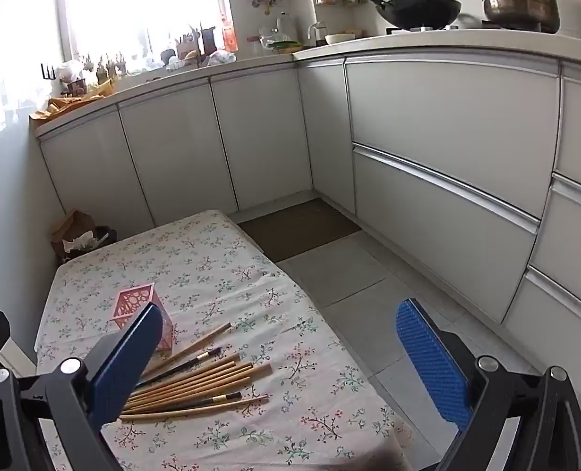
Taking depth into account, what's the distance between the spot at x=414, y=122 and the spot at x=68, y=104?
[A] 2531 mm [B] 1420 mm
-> [B] 1420 mm
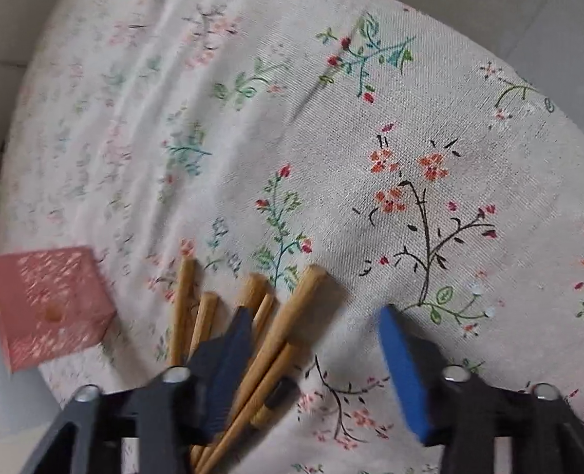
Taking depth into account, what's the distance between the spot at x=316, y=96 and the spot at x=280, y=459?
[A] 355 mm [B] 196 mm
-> [B] 196 mm
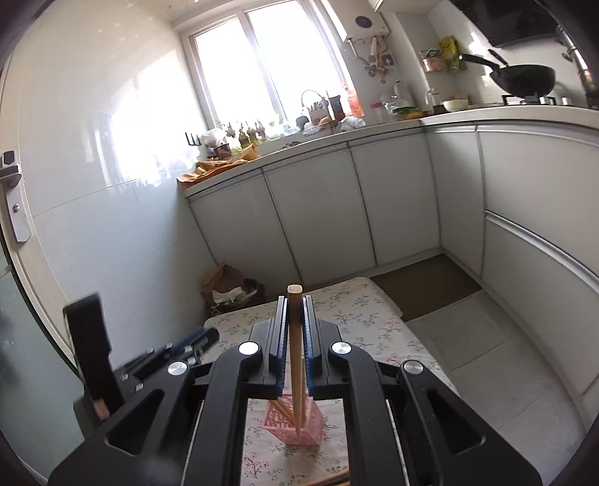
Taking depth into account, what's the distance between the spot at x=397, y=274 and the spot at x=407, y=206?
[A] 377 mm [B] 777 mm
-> [A] 377 mm
